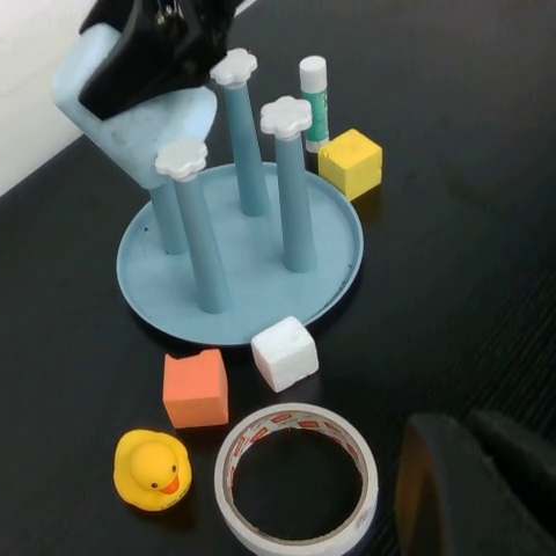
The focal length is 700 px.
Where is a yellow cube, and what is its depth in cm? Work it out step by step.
Position in the image: (351, 156)
Edges: (328, 142), (378, 184)
Size in pixels = √((378 - 328)² + (184 - 142)²) = 65 px
Physical size ≈ 5.4 cm
Depth = focal length × physical size / size in pixels = 700 × 5.4 / 65 = 58.2 cm
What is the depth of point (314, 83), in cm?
55.8
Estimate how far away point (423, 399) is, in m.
0.445
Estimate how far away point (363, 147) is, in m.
0.572
